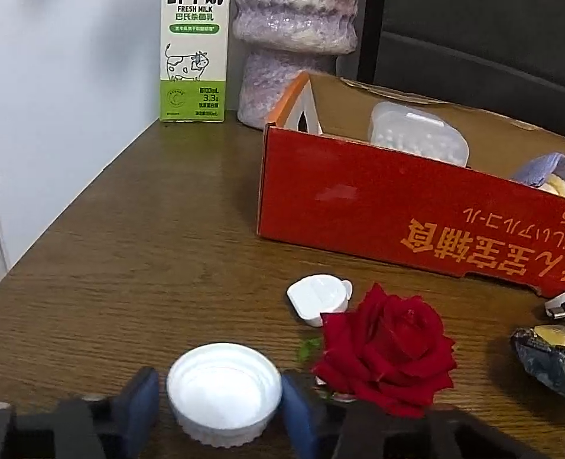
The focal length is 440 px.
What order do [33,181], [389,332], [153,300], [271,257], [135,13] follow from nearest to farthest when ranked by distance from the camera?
[389,332] → [153,300] → [271,257] → [135,13] → [33,181]

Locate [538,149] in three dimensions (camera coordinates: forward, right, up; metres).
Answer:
(0.423, 0.283, 0.092)

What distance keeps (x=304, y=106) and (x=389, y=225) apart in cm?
16.6

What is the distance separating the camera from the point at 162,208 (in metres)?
0.295

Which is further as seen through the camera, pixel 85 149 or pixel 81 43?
pixel 85 149

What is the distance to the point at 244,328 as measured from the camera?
0.665 ft

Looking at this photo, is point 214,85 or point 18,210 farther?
point 18,210

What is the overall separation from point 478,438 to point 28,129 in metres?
0.705

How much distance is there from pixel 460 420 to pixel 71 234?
0.245 meters

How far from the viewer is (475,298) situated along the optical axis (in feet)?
0.809

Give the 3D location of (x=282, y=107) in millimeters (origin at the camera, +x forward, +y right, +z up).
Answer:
(272, 1, 77)

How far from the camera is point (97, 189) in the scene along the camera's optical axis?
0.311 m

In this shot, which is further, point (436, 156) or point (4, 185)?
point (4, 185)

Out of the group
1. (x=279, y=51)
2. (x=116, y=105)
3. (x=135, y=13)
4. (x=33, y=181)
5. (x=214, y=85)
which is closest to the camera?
(x=279, y=51)

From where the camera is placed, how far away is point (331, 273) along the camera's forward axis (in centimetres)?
25.0

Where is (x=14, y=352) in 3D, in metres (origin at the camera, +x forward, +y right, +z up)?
(0.165, -0.119, -0.054)

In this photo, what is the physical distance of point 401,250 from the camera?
258mm

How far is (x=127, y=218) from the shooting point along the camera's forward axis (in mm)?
279

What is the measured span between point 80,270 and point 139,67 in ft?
1.360

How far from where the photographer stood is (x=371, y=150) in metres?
0.229

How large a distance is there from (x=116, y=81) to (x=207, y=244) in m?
0.412

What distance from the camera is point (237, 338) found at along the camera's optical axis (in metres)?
0.196

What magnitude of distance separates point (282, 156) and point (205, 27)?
27.0 centimetres
